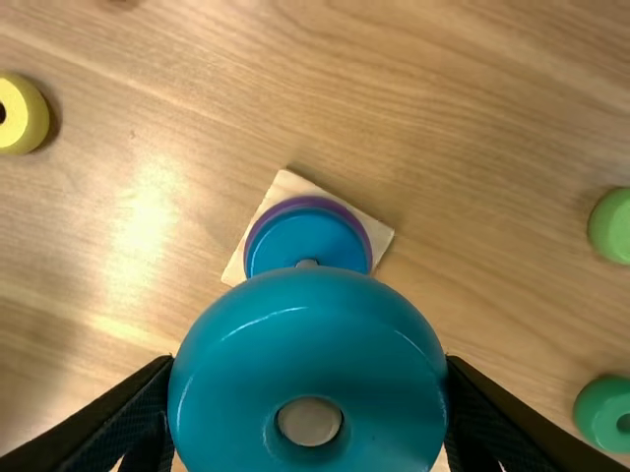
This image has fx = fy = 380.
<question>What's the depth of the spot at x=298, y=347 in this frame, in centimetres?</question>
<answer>Around 7.1 centimetres.</answer>
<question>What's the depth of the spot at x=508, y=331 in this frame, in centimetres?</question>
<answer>Around 28.0 centimetres.</answer>
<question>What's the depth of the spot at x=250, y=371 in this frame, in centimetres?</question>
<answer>Around 7.2 centimetres.</answer>
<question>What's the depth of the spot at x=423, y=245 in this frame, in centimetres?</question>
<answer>Around 26.6 centimetres.</answer>
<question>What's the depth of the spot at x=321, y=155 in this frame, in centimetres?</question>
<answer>Around 25.2 centimetres.</answer>
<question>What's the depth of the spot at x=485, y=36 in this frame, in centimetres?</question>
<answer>Around 24.1 centimetres.</answer>
